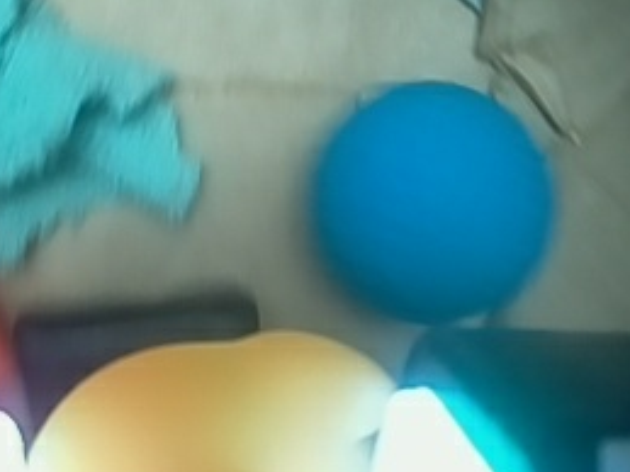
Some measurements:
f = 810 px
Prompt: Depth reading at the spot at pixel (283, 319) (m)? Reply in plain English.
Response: The camera is 0.162m from the spot at pixel (283, 319).

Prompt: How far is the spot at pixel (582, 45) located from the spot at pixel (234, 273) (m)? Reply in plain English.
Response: Somewhere around 0.080m.

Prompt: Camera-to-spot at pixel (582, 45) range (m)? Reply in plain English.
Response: I'd estimate 0.160m.

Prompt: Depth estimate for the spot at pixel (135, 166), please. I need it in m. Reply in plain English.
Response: Estimated at 0.146m.

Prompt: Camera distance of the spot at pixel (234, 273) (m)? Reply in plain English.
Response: The depth is 0.159m.

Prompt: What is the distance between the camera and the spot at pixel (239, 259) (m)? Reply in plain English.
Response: The depth is 0.159m.

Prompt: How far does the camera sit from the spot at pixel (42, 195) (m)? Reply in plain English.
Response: 0.143m, roughly.

